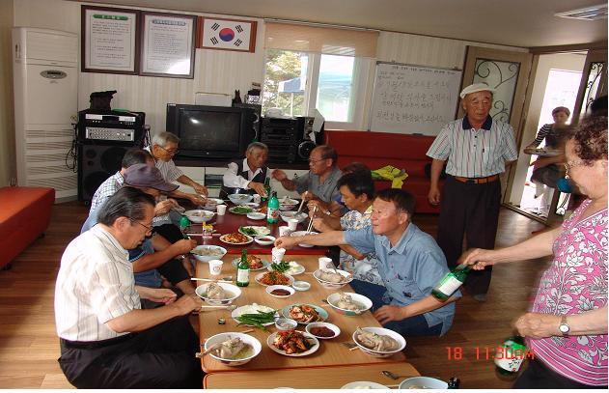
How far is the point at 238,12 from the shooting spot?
5.79 m

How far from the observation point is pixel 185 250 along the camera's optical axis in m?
2.59

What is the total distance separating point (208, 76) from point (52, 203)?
258cm

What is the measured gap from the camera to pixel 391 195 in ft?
8.10

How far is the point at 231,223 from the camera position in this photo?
3354 mm

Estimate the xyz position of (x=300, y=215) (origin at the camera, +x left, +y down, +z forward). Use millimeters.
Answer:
(30, 151, 3664)

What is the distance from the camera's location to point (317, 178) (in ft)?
14.2

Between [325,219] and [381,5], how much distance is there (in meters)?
2.48

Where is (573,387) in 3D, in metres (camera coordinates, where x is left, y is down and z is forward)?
(-0.94, 0.67, 1.64)

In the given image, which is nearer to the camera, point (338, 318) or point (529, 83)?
point (338, 318)

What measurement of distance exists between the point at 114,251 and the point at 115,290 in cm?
18

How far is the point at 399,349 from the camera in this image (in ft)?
6.20

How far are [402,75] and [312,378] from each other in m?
5.88

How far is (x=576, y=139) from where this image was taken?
1519 millimetres

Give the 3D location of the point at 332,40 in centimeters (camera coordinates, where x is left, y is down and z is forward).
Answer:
(-38, -213, 640)

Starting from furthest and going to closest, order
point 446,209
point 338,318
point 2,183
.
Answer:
point 2,183 → point 446,209 → point 338,318

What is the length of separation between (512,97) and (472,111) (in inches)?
159

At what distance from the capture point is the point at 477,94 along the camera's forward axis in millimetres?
3814

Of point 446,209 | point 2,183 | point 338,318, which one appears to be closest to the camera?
point 338,318

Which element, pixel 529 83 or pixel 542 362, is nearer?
pixel 542 362

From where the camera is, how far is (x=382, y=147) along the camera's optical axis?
6871 millimetres

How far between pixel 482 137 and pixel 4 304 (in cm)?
391

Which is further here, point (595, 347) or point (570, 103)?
point (570, 103)
